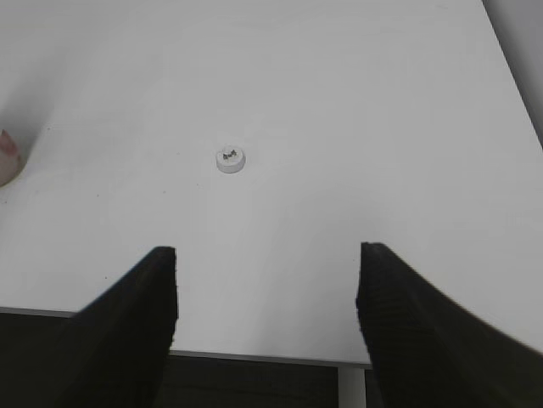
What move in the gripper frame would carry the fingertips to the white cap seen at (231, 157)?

1.3 inches left, 2.8 inches down, 11.7 inches forward

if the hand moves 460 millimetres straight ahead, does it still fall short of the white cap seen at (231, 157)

no

